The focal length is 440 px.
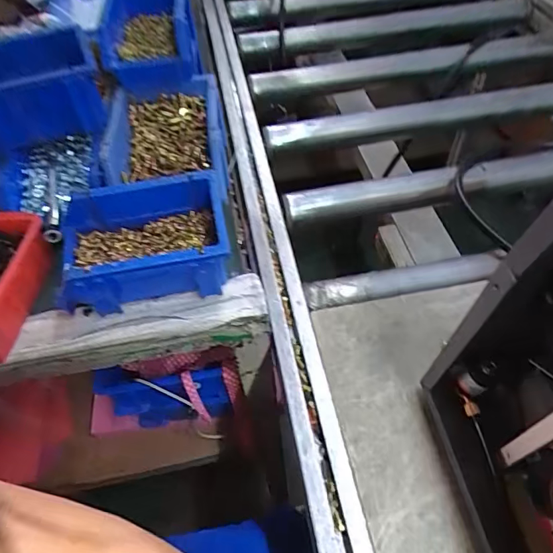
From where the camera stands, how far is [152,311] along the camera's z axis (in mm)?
423

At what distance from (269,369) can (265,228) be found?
209 millimetres

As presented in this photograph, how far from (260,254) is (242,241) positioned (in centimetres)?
4.4

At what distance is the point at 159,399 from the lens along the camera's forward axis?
629 mm

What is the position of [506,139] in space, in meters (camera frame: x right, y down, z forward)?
(0.444, -0.264, 0.842)

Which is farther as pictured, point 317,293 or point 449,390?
point 317,293

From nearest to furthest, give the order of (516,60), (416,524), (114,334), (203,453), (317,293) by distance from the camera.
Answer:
1. (416,524)
2. (114,334)
3. (317,293)
4. (203,453)
5. (516,60)

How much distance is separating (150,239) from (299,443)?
24.6cm

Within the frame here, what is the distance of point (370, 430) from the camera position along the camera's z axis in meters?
0.369

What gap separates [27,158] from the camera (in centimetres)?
49.7

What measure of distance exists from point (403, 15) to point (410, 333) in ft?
2.642

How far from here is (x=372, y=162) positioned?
32.54 inches

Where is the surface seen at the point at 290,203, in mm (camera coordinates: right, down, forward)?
(19, -97, 579)

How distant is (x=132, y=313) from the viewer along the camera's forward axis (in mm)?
422

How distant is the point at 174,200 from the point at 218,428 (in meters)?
0.417

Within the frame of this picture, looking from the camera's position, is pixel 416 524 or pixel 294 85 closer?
pixel 416 524

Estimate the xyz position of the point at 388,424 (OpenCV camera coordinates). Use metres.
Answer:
(0.096, 0.126, 0.372)

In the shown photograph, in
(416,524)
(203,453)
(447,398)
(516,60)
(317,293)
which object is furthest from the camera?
(516,60)

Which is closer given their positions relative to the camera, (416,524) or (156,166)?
(416,524)

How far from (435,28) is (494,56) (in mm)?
228

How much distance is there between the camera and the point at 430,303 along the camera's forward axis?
0.445 m

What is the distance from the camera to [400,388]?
0.393 m

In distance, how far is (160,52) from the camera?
21.94 inches
